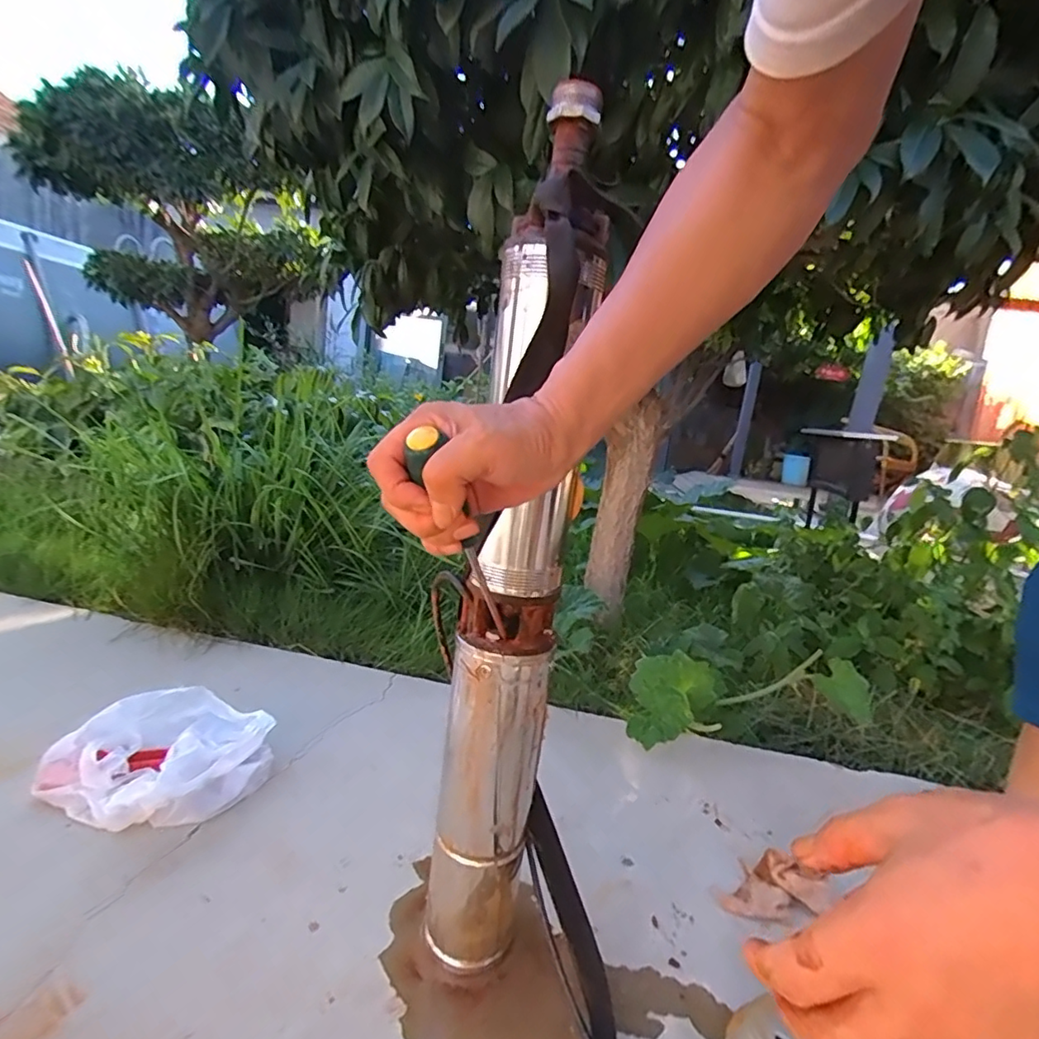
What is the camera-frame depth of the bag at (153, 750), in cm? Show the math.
Edges: (34, 777), (272, 754)
Physical size across the line of sight: about 30.6 cm
Size in the image = sqrt((272 - 34)^2 + (777 - 754)^2) = 239 px
Focal length: about 560 px
Depth = focal length * physical size / size in the image = 560 * 30.6 / 239 = 71.7 cm
